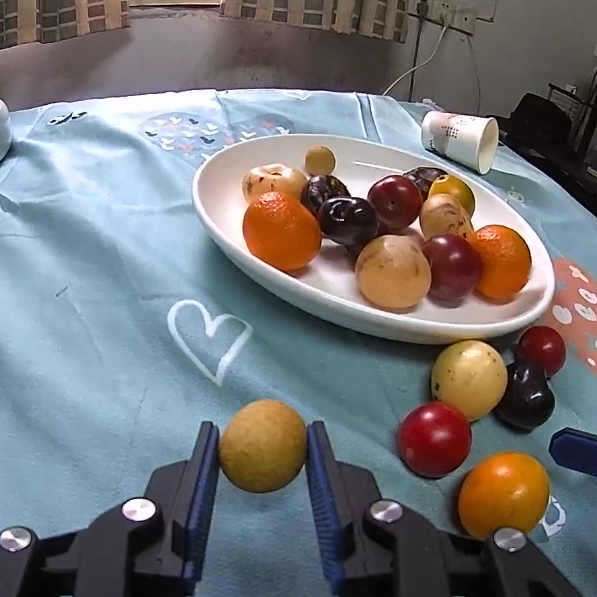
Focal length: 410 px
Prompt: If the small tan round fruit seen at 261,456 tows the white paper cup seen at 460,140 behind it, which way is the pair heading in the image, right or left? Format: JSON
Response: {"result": "left"}

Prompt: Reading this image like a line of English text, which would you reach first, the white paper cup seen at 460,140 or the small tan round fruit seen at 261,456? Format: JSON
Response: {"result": "the small tan round fruit"}

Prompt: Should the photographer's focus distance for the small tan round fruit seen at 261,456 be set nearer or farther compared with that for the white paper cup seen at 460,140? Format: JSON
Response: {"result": "nearer"}

